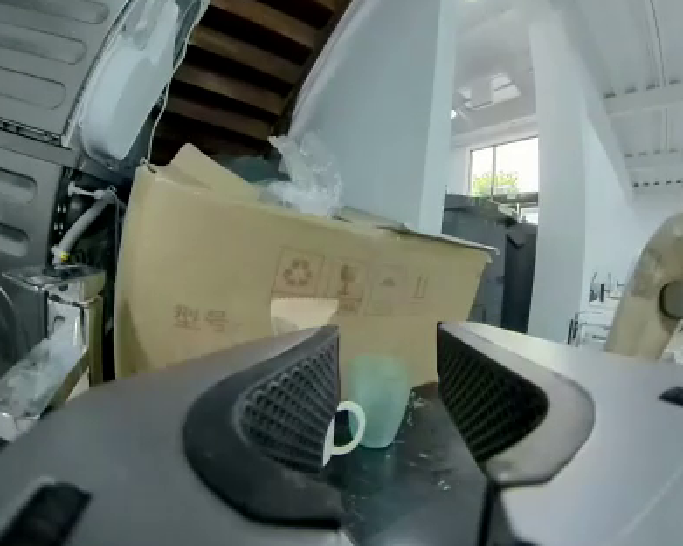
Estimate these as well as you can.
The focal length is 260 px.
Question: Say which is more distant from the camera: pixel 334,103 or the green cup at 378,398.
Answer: Pixel 334,103

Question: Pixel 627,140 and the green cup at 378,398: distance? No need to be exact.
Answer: 462 centimeters

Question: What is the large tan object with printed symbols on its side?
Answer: A cardboard box

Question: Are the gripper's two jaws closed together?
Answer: No, there is a gap between the two jaws.

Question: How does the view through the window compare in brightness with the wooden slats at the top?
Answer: The window view is bright, while the slats are dark.

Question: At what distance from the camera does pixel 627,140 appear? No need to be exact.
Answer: 204 centimeters

